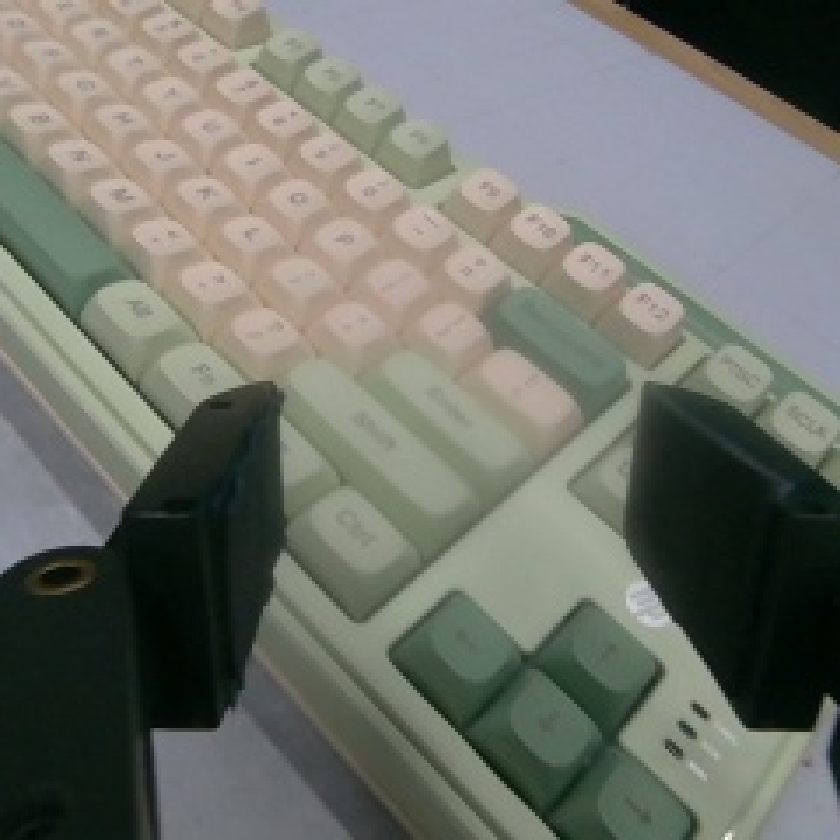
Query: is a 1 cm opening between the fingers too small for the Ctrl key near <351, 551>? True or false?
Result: true
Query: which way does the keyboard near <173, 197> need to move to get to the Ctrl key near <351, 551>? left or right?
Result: right
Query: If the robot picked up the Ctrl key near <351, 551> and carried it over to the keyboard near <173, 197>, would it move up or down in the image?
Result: up
